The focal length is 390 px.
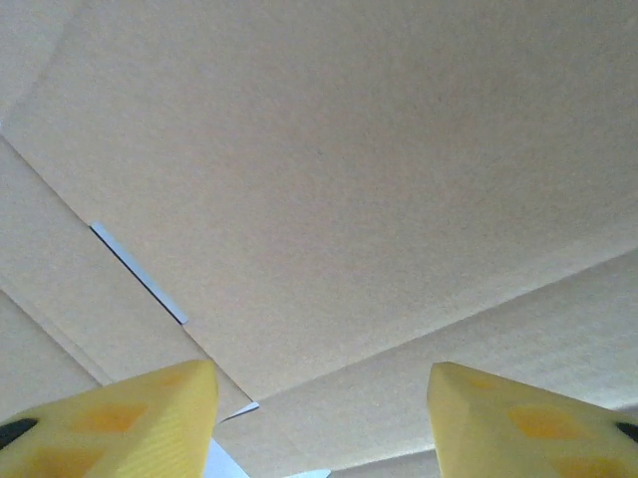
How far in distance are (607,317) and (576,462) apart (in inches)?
4.16

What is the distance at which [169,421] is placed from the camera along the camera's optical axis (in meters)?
0.067

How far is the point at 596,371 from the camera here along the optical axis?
14.8cm

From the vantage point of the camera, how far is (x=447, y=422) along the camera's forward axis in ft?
0.269

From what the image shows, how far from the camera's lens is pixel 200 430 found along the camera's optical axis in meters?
0.084

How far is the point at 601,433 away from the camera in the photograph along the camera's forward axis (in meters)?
0.060

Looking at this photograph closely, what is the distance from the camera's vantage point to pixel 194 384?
0.261 feet

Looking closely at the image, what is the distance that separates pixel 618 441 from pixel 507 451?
0.017m

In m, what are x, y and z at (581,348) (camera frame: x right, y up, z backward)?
(0.101, -0.042, -0.148)

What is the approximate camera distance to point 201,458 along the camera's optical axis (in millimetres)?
85

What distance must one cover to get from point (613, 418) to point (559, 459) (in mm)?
16

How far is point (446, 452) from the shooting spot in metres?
0.083

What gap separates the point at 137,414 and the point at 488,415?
0.200 feet

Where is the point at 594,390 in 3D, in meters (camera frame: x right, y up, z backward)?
(0.108, -0.059, -0.151)

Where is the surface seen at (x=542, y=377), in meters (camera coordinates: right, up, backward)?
(0.093, -0.057, -0.160)

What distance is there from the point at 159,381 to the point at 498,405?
0.212 ft

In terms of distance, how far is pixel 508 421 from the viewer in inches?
2.57
